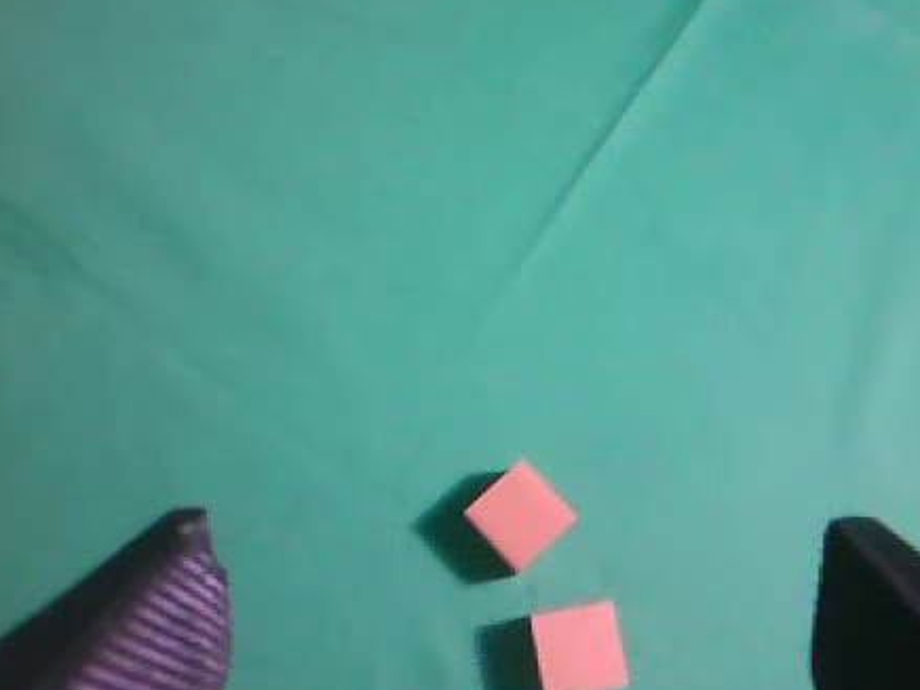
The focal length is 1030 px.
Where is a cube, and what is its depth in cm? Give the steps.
Pixel: (518, 513)
Endpoints: (492, 484), (547, 545)
Size in pixels = √((547 - 492)² + (545 - 484)²) = 82 px
Real size ≈ 3.0 cm
Depth = focal length · real size / size in pixels = 1030 · 3.0 / 82 = 37.7 cm
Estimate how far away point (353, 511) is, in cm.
40.8
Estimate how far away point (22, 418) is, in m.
0.413
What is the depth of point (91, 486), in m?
0.405
